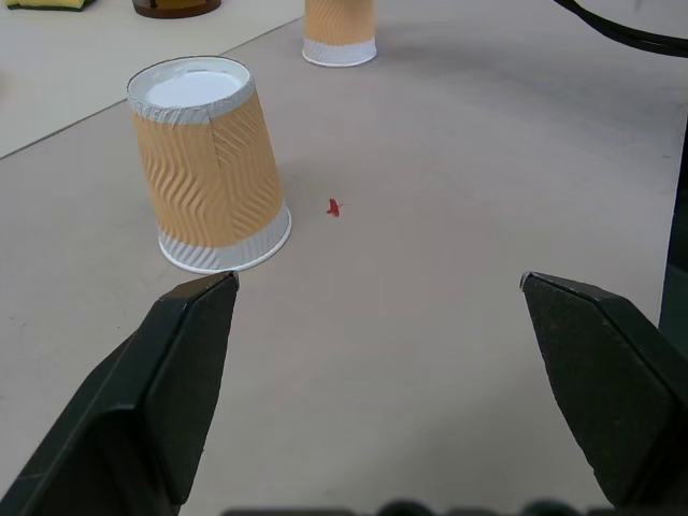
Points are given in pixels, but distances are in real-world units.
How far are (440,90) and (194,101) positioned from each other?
237mm

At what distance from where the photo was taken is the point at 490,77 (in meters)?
0.371

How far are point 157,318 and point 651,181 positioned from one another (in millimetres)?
312

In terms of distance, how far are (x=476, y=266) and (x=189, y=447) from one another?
182 mm

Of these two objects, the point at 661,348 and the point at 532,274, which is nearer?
the point at 661,348

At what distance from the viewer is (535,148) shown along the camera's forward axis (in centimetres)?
29.6

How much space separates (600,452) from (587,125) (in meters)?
0.311

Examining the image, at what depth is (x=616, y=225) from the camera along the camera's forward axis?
0.801ft

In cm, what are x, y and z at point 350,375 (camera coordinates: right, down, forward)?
(0.2, 5.0, 18.2)

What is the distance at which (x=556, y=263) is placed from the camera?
22.3 cm

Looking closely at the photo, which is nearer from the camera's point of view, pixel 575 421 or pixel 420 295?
pixel 575 421

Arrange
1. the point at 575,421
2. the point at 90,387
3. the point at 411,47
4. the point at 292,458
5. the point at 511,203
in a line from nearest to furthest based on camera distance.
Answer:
1. the point at 90,387
2. the point at 575,421
3. the point at 292,458
4. the point at 511,203
5. the point at 411,47

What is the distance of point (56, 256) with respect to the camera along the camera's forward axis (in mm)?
229

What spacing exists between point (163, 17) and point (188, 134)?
38.8 centimetres

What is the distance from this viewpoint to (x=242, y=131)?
195mm

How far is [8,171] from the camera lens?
11.09 inches

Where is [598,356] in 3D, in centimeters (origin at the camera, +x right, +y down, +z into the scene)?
(4.4, 1.7, 7.4)

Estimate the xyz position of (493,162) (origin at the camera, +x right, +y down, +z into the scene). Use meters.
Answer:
(0.101, -0.066, 0.286)

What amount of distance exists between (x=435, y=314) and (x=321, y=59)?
11.38 inches

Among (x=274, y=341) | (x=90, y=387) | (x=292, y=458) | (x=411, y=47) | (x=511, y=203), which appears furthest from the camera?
(x=411, y=47)

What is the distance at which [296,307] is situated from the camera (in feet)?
0.677

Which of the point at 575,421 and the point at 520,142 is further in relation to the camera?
the point at 520,142

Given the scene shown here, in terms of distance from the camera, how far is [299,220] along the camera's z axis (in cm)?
24.8
